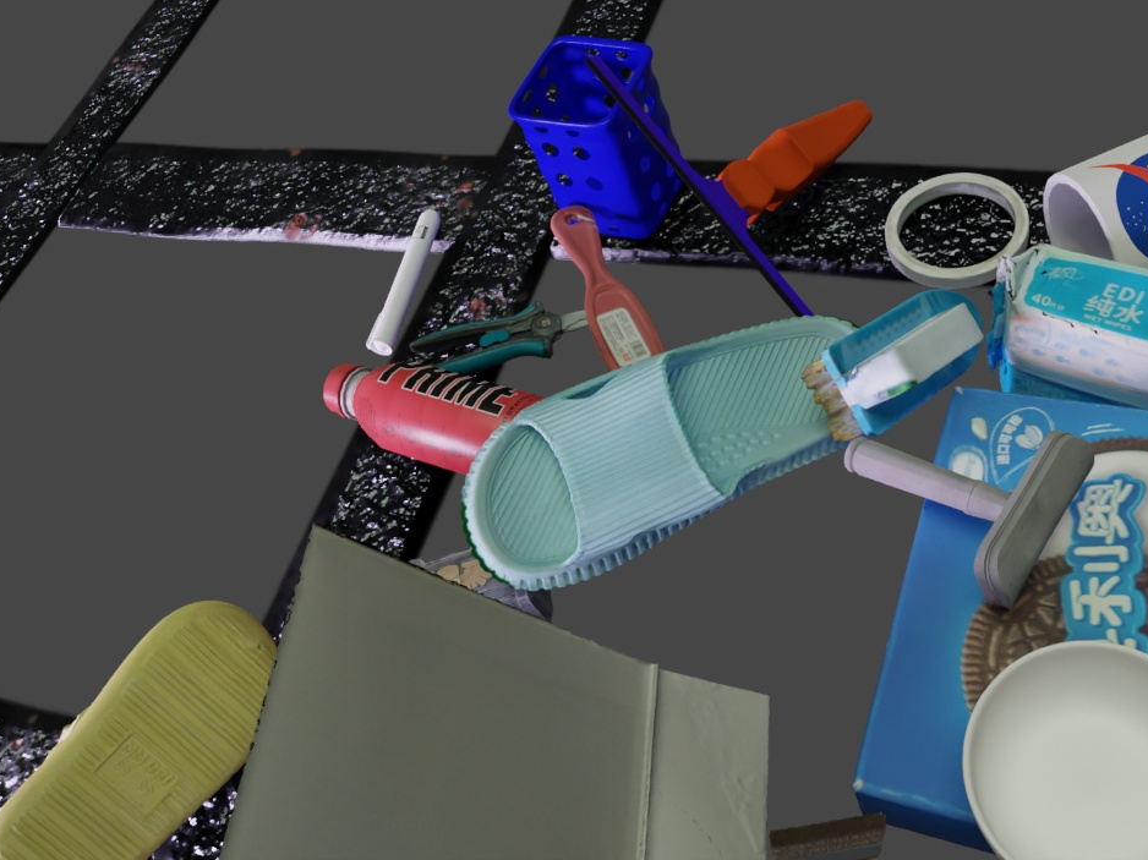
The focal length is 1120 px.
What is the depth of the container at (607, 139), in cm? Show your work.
Endpoints: (581, 36), (619, 238)
Actual span ~ 14.7 cm
Span in pixels = sqrt((619 - 581)**2 + (238 - 36)**2) = 206 px
Distance = focal length * actual span / span in pixels = 1120 * 14.7 / 206 = 79.9 cm
